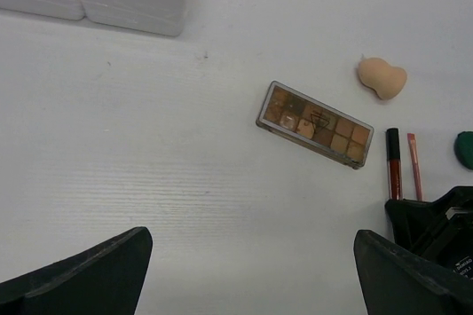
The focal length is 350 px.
- What side-to-side motion aligns the claw with the palette seen at <316, 123> (centimetres)?
- right by 6.0 cm
- The beige sponge seen at <381, 76>: how far in front of the fingers, along the direction the hand points (centimetres)?
- approx. 26.5 cm
- What lateral offset separates the beige sponge seen at <381, 76> from the gripper's fingertips (centimetres)?
- right by 13.3 cm
- How far to go forward till I'm level with the palette seen at <316, 123> (centimetres)?
- approx. 22.0 cm
